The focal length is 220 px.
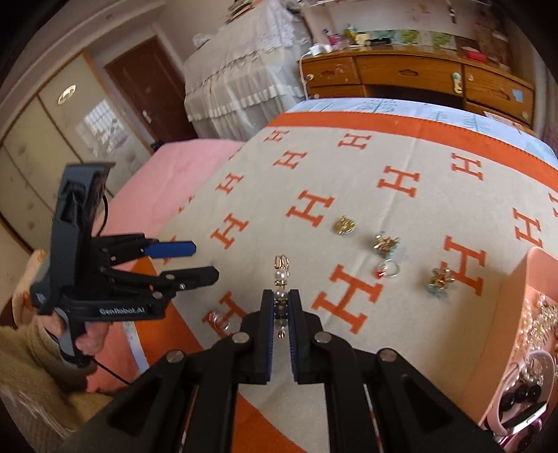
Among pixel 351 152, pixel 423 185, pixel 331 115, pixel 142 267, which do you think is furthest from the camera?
pixel 331 115

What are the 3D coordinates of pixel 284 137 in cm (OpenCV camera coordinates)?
(1.0, -20.1, 38.3)

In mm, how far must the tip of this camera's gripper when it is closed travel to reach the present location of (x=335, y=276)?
68

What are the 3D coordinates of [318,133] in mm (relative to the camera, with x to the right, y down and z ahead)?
(69, -189, 342)

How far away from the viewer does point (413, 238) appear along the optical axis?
0.548ft

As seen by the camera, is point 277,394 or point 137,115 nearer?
point 277,394

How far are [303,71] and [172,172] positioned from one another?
0.891 m

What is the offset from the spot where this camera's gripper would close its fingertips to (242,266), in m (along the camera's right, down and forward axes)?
(-0.042, -0.008, 0.098)

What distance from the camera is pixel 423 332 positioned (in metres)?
0.120

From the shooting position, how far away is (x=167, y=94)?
2296 millimetres

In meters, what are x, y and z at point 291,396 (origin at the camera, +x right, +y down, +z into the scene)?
(0.009, 0.119, 0.130)

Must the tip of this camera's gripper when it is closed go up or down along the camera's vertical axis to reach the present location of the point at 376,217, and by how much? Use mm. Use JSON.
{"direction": "up", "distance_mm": 59}

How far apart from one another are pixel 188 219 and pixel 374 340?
1.050ft

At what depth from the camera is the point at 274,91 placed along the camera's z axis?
1.030 meters

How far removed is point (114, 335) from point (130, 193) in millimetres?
1300

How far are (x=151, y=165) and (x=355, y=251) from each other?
5.568ft

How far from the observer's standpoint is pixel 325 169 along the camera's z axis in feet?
0.894

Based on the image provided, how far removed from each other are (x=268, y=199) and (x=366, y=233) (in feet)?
0.457

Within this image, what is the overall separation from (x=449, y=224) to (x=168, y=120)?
3.463 meters

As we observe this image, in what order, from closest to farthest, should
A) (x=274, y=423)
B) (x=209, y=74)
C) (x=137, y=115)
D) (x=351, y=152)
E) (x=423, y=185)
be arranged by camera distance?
(x=274, y=423)
(x=423, y=185)
(x=351, y=152)
(x=209, y=74)
(x=137, y=115)

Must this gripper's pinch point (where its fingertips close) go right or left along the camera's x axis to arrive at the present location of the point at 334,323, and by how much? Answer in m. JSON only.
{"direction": "right", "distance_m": 0.042}

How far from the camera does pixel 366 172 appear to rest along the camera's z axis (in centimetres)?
24.0

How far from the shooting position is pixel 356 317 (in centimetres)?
15.0

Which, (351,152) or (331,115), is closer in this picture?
(351,152)

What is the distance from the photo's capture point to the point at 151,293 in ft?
0.416

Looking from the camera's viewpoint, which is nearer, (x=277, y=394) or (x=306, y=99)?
(x=277, y=394)

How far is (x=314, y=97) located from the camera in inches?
39.54
